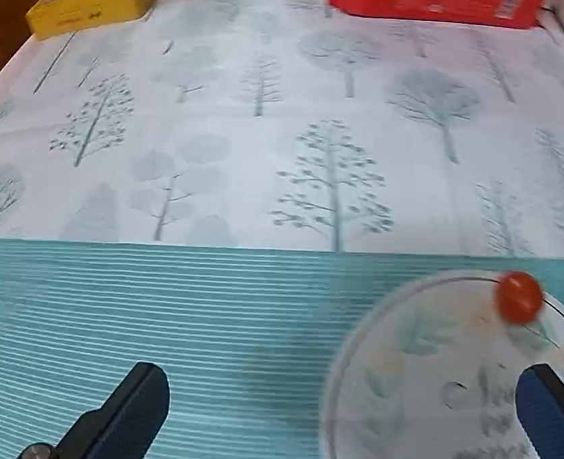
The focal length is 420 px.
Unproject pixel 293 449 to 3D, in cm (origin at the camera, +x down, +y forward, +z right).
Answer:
(12.1, 20.7, 0.3)

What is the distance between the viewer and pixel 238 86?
372mm

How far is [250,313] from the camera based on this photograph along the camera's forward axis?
25.3cm

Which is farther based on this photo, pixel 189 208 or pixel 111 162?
pixel 111 162

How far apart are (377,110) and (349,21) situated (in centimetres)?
16.4

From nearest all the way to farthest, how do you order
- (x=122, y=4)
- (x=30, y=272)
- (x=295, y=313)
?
1. (x=295, y=313)
2. (x=30, y=272)
3. (x=122, y=4)

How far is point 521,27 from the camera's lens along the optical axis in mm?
439

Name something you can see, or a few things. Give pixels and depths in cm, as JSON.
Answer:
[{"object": "teal mat", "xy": [69, 304], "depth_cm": 26.1}]

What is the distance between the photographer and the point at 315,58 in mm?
395

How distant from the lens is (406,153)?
319 millimetres

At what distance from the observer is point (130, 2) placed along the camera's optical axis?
451 millimetres

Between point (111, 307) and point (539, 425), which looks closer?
point (539, 425)

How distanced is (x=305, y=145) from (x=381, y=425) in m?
0.215

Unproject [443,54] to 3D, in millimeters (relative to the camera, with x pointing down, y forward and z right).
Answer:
(-193, 400, 170)

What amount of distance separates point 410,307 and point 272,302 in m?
0.086

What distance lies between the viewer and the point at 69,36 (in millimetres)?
470

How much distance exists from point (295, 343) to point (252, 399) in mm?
42

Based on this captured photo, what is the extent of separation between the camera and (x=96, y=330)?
25.0 centimetres
